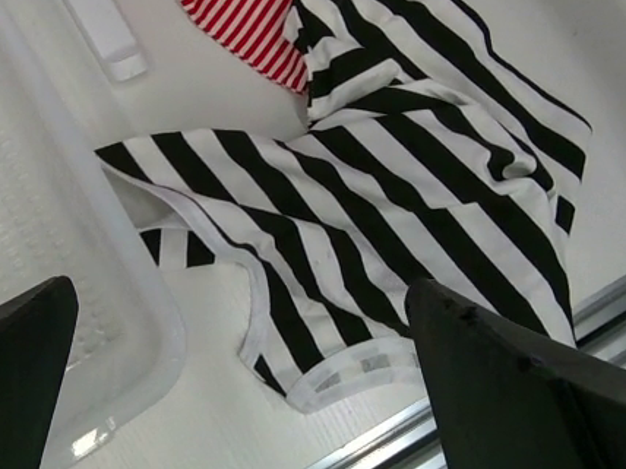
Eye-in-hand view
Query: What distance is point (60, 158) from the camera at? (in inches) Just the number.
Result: 12.5
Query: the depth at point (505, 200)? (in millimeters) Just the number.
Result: 395
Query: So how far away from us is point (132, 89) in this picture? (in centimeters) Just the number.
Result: 42.1
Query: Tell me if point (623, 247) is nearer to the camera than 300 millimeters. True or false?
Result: false
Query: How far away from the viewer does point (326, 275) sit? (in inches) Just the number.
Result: 14.9
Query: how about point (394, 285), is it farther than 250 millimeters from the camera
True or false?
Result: true
